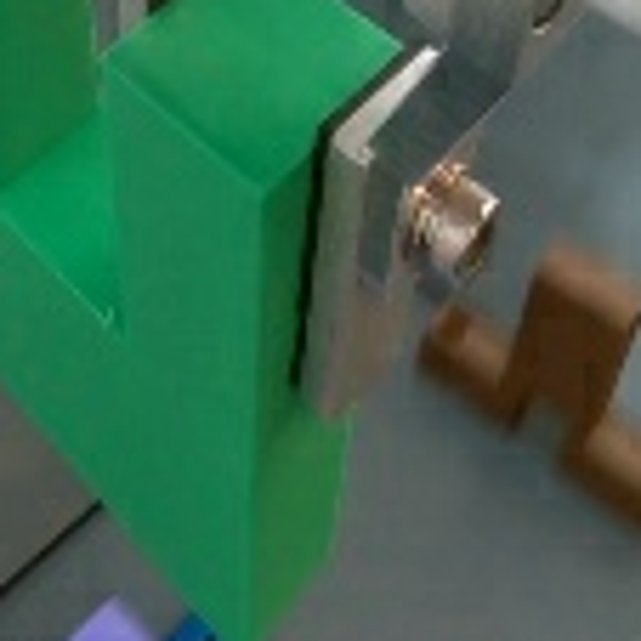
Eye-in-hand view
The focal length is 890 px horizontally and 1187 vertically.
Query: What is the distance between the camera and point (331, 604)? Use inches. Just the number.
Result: 19.7
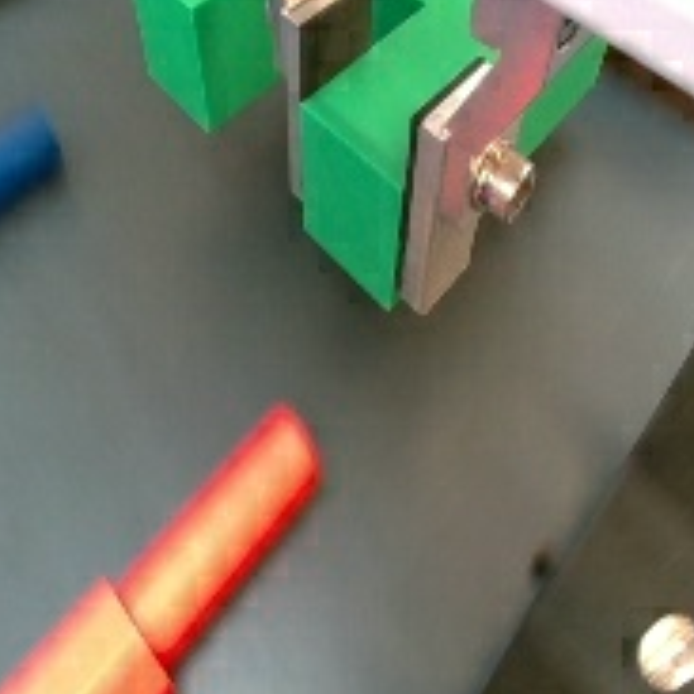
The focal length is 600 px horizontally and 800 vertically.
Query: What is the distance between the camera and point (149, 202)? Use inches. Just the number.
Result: 7.6
